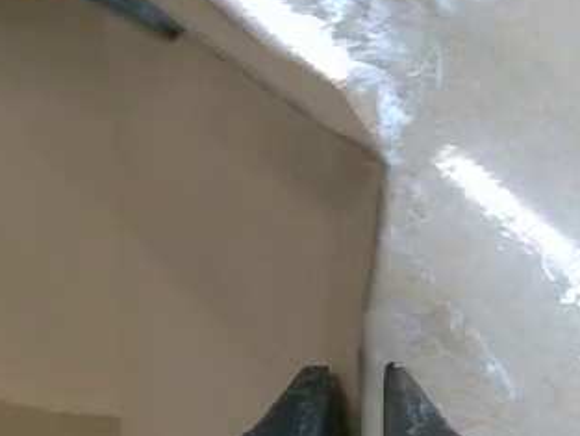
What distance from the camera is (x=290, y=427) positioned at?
0.112 m

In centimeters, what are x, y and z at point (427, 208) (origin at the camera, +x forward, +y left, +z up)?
(43.0, -8.2, 0.5)

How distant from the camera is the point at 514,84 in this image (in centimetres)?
42.3

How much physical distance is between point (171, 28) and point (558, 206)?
11.43 inches

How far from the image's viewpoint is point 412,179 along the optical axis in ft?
1.419

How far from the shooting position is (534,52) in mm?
422

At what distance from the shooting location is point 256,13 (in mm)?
455

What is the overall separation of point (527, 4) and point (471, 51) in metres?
0.041

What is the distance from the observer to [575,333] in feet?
1.345

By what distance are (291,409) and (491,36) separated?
36.0 centimetres

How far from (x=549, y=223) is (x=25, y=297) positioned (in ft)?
0.998

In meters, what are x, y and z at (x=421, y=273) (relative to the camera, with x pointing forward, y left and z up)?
(0.429, -0.078, -0.033)

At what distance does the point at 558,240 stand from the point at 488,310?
58 millimetres

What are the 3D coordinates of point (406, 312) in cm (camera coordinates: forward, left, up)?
(43.0, -7.0, -5.7)

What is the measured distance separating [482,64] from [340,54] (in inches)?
3.33

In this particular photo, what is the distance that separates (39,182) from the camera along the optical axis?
0.395m

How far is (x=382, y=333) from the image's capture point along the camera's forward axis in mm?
433

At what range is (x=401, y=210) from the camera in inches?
17.04
